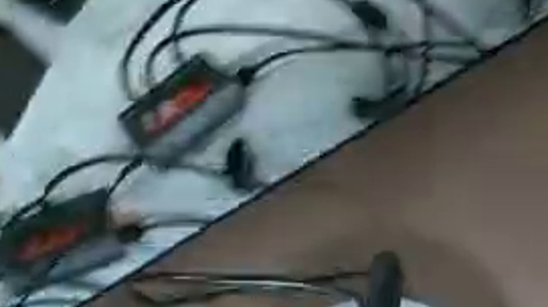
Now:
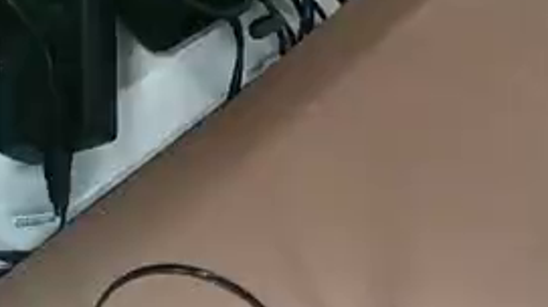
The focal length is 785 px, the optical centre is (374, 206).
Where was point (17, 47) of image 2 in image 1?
out of view
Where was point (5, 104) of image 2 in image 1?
out of view
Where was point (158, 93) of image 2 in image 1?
out of view
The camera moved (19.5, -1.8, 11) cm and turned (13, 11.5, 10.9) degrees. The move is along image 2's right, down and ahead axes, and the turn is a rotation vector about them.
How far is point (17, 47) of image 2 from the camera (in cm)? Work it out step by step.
In image 1: out of view, so can't triangulate
Estimated depth ≈ 56.0 cm
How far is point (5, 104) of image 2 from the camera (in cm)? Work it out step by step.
In image 1: out of view, so can't triangulate
Estimated depth ≈ 55.1 cm
